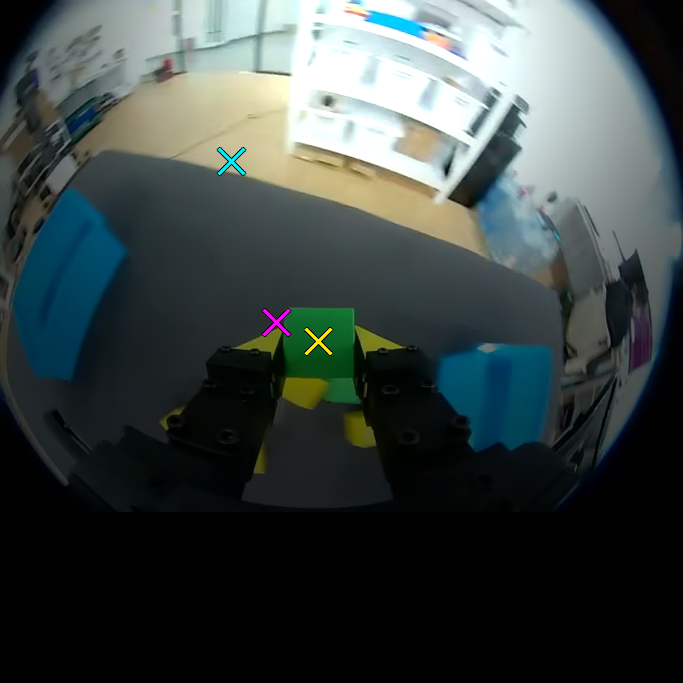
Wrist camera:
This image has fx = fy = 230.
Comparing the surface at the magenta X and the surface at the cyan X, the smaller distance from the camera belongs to the surface at the magenta X.
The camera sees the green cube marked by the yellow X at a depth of 10.0 centimeters.
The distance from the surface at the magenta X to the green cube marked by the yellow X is 12.5 centimeters.
